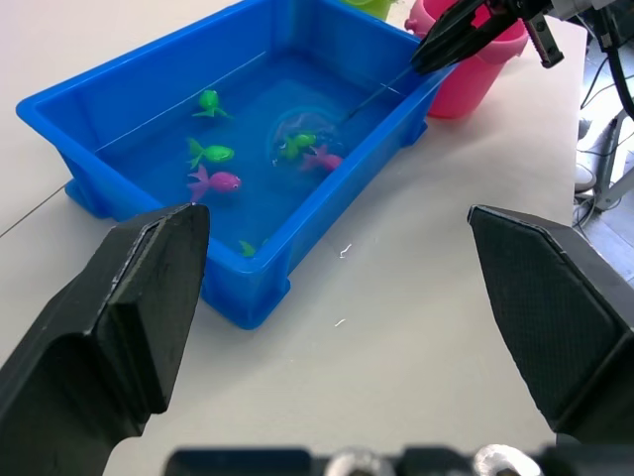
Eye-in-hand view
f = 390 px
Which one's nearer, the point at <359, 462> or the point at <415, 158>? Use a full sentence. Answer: From the camera's viewpoint, the closer of the point at <359, 462> and the point at <415, 158> is the point at <359, 462>.
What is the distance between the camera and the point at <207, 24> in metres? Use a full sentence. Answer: In camera coordinates, the point at <207, 24> has a depth of 0.281 m.
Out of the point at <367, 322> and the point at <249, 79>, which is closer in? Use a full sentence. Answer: Looking at the point at <367, 322> and the point at <249, 79>, what sits nearer the lens is the point at <367, 322>.
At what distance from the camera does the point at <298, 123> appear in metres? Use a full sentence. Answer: The range from the camera to the point at <298, 123> is 0.336 m.
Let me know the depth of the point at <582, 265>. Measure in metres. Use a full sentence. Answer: The camera depth at the point at <582, 265> is 0.064 m.
